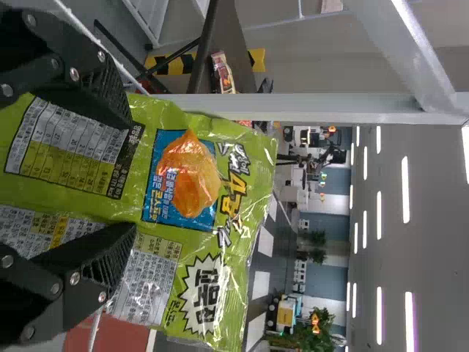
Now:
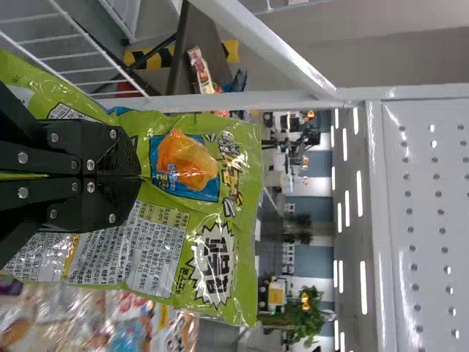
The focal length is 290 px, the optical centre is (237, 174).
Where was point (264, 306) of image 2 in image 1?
[273, 325]
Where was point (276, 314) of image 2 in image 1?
[284, 336]
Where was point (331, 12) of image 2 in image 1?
hidden
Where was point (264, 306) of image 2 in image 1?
[272, 326]
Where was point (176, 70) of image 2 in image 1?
[198, 75]
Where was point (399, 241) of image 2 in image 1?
out of view
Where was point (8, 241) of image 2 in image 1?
on the gripper
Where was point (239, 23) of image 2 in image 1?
out of view
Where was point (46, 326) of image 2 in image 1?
out of view
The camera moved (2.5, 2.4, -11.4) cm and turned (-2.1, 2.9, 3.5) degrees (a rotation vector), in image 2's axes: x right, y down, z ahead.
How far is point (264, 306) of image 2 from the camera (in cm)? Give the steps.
Same point in image 1: (273, 325)
Lens distortion: small
Corrected for the turn = (273, 325) rotated by (2.1, -2.9, -3.5) degrees = (266, 309)
Parallax in y = 309 - 306 = 3 px, too small to triangulate
Depth by eye ≈ 656.3 cm
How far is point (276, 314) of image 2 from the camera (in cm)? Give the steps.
Same point in image 1: (284, 336)
Lens distortion: small
Corrected for the turn = (284, 336) rotated by (2.1, -2.9, -3.5) degrees = (277, 319)
Parallax in y = 319 - 314 = 5 px, too small to triangulate
Depth by eye ≈ 651.9 cm
